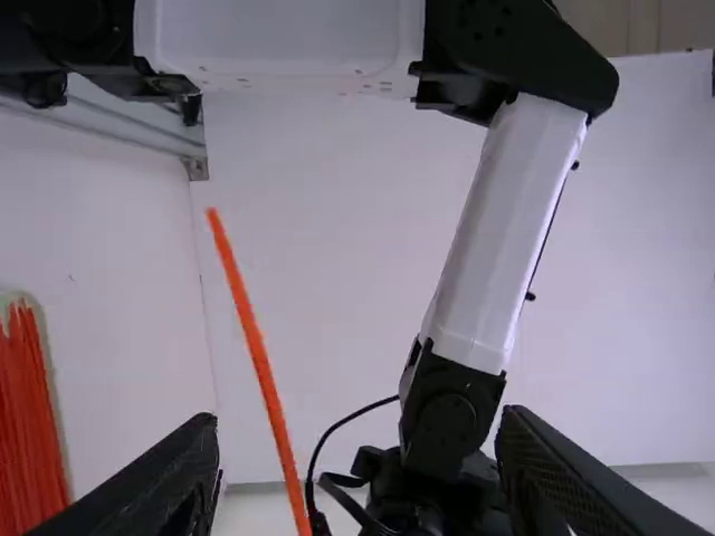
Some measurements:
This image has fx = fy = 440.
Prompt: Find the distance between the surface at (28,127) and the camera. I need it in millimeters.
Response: 430mm

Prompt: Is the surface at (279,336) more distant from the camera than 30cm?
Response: yes

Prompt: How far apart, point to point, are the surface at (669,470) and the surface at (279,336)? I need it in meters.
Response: 0.799m

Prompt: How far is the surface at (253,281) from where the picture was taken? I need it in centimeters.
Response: 81.8cm

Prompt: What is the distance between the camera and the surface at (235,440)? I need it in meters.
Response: 0.874m

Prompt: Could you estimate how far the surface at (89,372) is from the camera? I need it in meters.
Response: 0.496m

